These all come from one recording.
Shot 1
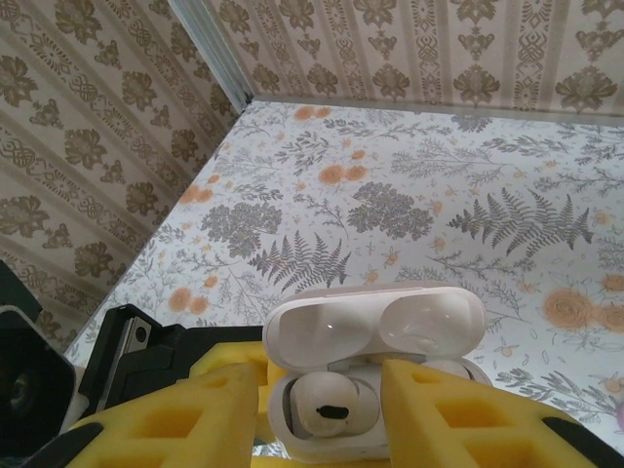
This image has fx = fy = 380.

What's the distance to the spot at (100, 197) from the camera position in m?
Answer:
0.666
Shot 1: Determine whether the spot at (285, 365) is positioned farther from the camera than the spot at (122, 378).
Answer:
no
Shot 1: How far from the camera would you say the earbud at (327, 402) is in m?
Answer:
0.096
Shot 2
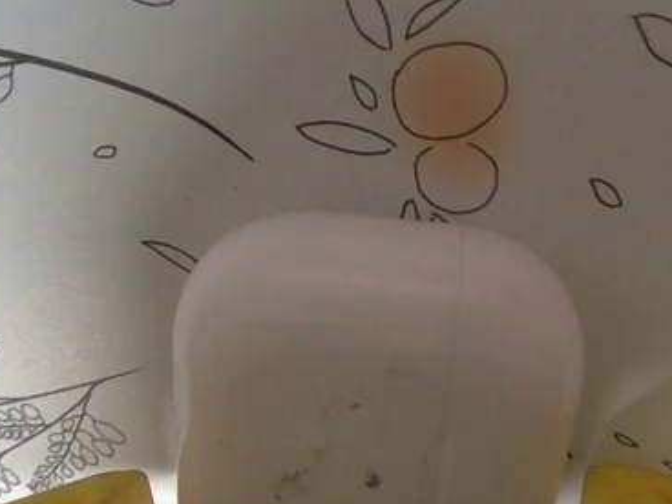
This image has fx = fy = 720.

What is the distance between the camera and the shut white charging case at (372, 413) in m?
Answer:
0.080
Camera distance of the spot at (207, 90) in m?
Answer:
0.082
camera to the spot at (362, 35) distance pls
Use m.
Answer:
0.077
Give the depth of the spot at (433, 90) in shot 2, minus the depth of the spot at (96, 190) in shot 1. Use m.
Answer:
-0.576
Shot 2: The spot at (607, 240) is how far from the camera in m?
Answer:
0.082
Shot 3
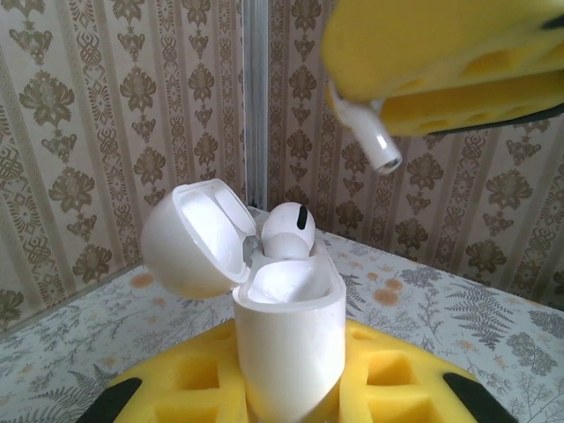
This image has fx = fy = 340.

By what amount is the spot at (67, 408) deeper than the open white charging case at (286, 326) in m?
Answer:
0.322
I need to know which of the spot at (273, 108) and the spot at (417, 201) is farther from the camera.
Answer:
spot at (273, 108)
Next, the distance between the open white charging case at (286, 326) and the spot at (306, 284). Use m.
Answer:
0.017
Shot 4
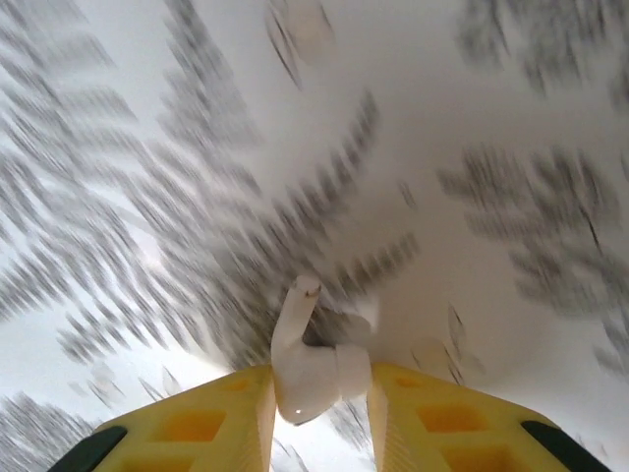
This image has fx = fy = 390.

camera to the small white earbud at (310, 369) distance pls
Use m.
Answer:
0.088
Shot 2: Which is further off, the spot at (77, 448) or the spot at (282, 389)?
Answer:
spot at (77, 448)
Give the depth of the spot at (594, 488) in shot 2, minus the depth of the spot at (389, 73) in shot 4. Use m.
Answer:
0.024
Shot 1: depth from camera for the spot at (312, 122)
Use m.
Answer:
0.705
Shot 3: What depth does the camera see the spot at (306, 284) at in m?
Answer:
0.073
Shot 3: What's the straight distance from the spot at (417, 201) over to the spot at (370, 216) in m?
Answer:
0.109
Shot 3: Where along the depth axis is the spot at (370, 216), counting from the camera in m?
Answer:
0.754
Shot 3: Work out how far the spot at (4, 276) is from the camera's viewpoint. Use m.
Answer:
0.483
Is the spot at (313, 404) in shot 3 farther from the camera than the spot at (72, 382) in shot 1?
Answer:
no
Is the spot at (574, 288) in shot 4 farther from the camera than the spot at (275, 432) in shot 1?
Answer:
no
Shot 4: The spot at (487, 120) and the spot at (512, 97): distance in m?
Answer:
0.005
